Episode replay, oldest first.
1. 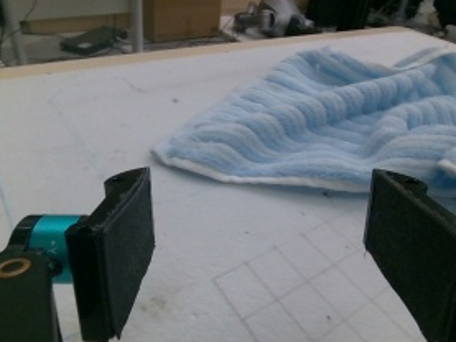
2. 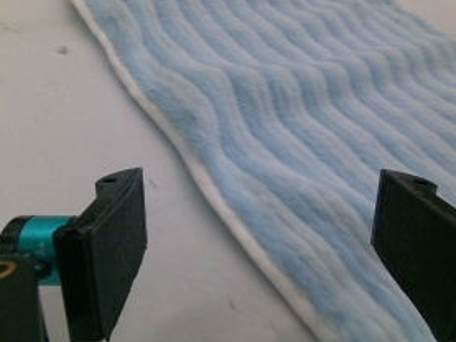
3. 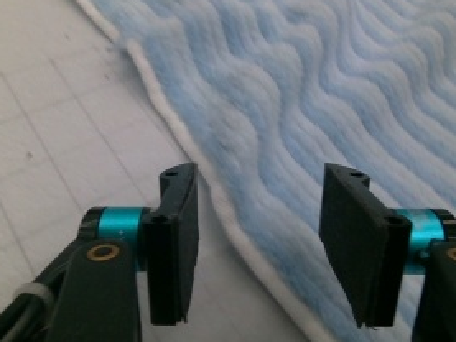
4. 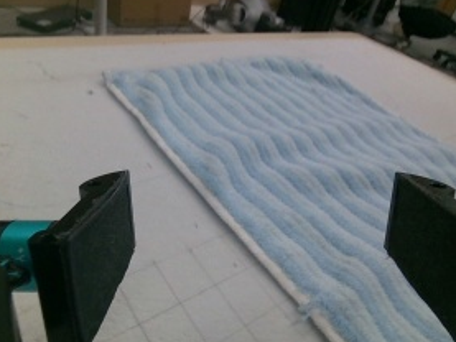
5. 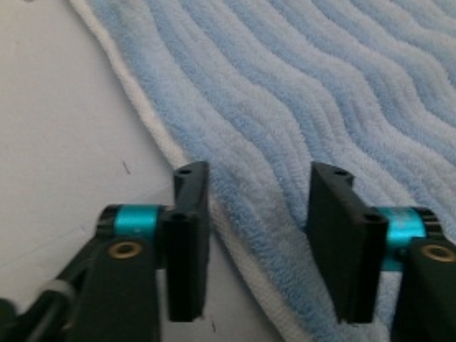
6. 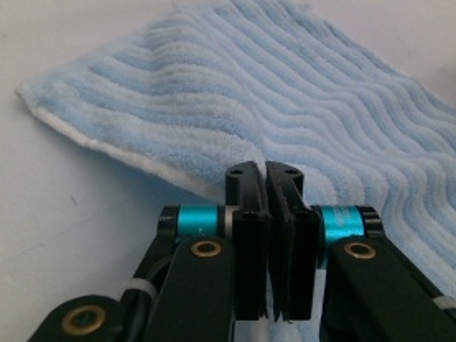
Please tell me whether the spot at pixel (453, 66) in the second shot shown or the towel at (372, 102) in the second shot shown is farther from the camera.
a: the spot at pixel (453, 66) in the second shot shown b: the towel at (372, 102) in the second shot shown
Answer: a
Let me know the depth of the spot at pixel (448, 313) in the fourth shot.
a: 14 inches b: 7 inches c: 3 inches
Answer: c
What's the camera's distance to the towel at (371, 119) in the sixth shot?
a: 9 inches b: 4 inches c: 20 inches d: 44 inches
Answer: a
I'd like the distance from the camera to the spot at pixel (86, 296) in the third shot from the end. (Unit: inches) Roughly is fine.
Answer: 3 inches.
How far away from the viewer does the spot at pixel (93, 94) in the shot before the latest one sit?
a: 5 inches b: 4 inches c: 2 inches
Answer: a
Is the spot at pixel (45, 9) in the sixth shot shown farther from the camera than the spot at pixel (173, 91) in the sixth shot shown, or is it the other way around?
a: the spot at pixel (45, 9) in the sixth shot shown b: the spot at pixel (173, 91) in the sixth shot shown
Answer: a
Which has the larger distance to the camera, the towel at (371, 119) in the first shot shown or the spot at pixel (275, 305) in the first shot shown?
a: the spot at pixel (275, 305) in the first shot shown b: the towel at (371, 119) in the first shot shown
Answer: b
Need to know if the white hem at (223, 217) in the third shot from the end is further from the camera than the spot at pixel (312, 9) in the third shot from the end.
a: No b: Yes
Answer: a
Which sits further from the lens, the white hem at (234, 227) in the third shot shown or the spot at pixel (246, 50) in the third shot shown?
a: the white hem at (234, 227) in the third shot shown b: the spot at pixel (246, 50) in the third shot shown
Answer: b
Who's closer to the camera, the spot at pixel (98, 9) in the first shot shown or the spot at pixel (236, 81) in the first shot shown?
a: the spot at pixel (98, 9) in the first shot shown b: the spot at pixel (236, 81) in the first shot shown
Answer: b
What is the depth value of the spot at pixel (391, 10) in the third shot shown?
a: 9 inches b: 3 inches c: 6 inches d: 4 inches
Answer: a
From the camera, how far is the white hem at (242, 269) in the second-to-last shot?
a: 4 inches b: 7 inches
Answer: a
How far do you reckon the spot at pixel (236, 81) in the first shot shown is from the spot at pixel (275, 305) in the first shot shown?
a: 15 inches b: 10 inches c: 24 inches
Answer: b
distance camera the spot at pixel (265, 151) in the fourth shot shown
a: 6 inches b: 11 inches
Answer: b
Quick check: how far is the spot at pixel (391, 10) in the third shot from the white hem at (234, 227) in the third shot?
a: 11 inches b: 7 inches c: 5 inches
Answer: b
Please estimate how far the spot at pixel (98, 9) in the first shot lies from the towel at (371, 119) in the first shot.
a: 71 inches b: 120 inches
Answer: a
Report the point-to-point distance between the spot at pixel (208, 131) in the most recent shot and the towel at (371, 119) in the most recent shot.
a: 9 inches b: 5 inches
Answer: b
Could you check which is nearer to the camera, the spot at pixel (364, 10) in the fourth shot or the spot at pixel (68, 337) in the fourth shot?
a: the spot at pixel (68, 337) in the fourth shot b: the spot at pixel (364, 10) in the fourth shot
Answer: a
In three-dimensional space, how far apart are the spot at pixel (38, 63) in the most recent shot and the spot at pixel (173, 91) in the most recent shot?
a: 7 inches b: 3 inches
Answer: b
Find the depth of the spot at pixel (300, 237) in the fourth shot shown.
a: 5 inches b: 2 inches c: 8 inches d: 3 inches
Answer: c
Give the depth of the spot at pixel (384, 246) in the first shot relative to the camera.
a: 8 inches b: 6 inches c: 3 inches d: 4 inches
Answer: d
